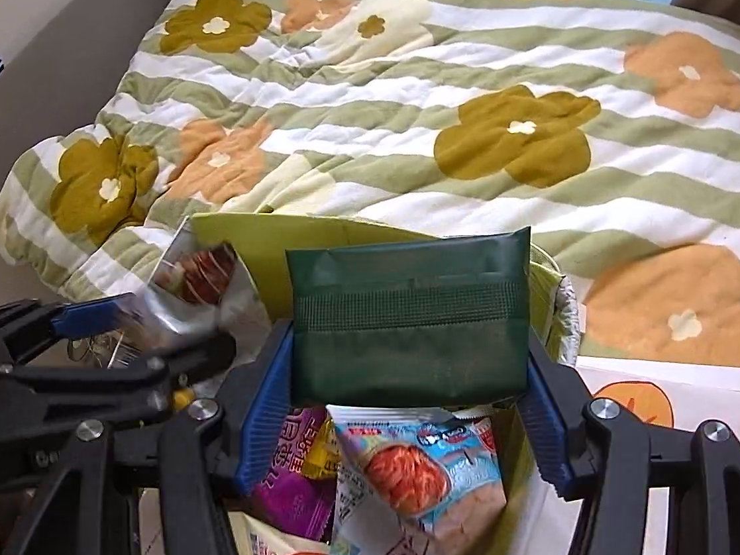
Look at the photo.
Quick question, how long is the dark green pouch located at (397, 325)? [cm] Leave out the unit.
6.4
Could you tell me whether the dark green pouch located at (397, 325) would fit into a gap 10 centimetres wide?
Yes.
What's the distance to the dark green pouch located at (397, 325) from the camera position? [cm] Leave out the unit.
10.3
